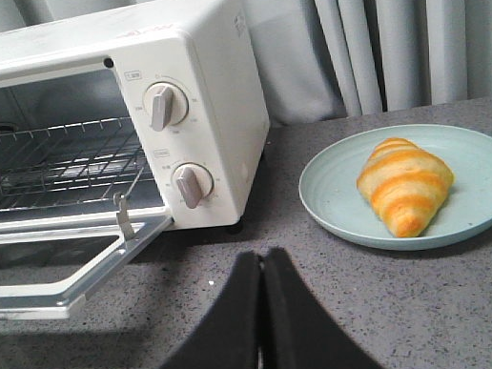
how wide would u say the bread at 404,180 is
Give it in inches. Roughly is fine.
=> About 3 in across.
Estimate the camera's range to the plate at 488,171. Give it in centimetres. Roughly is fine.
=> The depth is 44 cm.
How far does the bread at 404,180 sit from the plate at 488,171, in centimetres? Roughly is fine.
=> About 10 cm, straight-line.
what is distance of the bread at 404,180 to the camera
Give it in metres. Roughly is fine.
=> It's about 0.40 m away.
